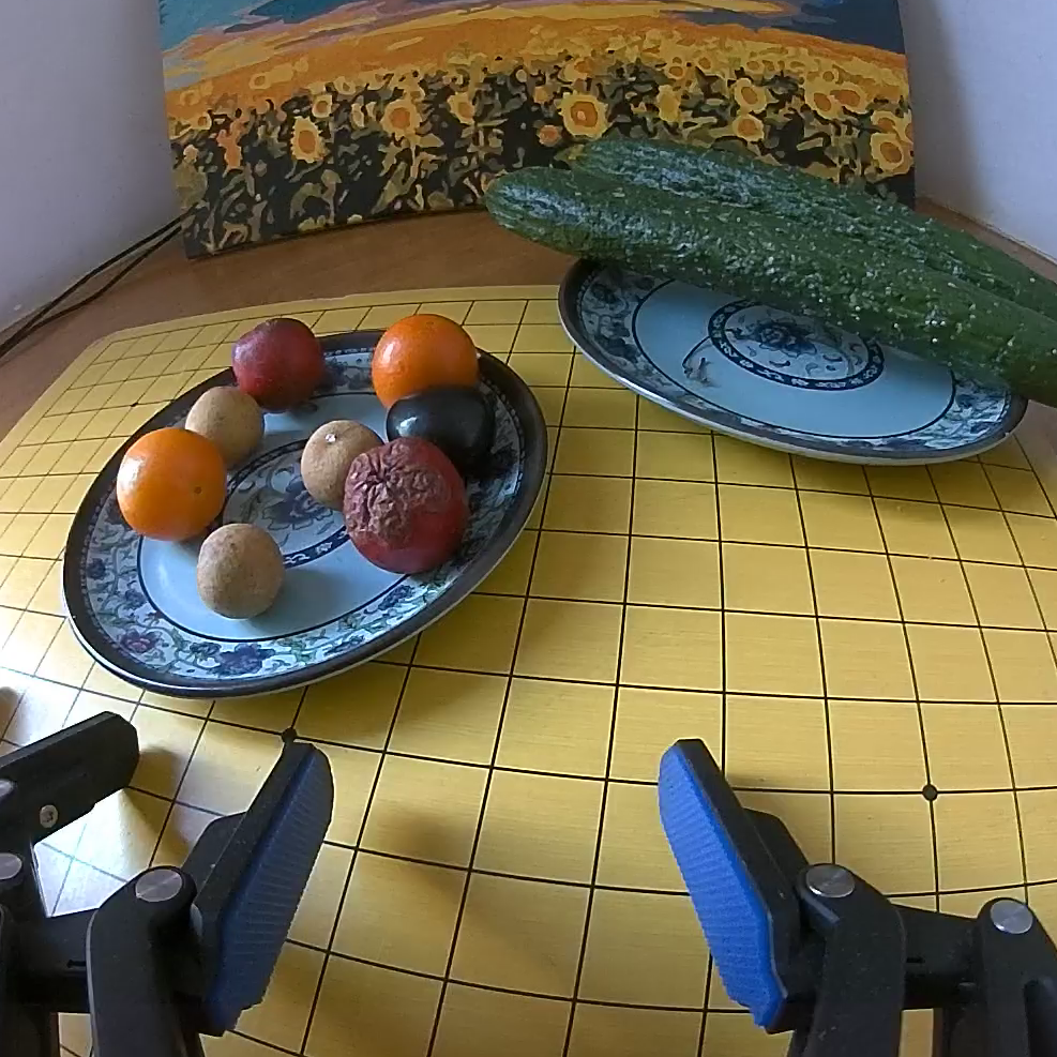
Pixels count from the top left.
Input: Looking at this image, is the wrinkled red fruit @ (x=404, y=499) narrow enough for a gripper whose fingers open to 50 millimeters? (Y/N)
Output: Y
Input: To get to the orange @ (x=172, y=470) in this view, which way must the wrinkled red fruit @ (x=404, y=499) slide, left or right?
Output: left
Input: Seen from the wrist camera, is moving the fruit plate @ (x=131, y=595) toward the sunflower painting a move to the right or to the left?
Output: right
